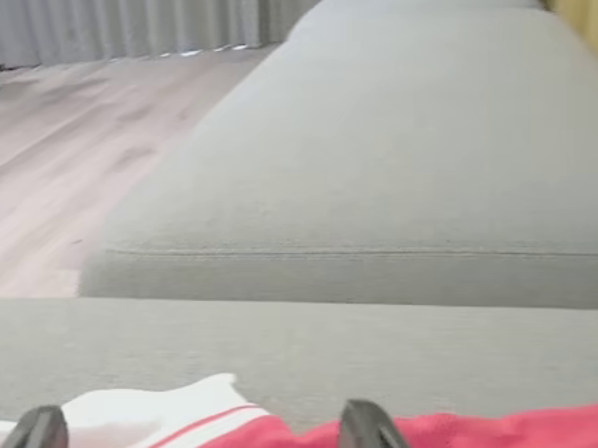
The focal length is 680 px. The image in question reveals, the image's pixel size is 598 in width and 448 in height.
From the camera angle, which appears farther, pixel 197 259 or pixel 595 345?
pixel 197 259

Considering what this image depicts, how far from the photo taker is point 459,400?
29.3 centimetres

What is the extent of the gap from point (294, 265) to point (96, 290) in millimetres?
186

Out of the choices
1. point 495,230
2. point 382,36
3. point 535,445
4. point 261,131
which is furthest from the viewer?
point 382,36

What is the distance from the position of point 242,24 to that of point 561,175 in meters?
3.264

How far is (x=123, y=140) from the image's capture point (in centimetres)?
225.2

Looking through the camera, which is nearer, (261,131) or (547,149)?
(547,149)

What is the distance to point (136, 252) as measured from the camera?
600 millimetres

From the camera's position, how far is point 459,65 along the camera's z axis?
3.229ft

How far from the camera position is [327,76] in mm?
998

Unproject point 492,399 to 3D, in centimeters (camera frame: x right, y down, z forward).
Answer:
(8.2, 7.4, 29.4)

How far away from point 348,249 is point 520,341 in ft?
0.756

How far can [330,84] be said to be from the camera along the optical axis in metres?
0.944

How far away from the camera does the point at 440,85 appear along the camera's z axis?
88.5cm

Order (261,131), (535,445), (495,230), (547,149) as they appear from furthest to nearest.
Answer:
(261,131), (547,149), (495,230), (535,445)

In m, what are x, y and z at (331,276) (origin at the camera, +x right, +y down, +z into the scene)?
(0.026, 0.043, 0.559)

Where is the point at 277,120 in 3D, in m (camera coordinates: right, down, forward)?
(-0.028, -0.114, 0.817)

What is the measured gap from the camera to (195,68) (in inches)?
132.06

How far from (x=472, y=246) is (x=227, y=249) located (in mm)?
194

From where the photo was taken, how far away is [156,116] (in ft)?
8.303

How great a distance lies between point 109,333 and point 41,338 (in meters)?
0.041

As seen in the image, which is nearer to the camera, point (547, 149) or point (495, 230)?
point (495, 230)

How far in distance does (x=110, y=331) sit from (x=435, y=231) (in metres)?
0.284
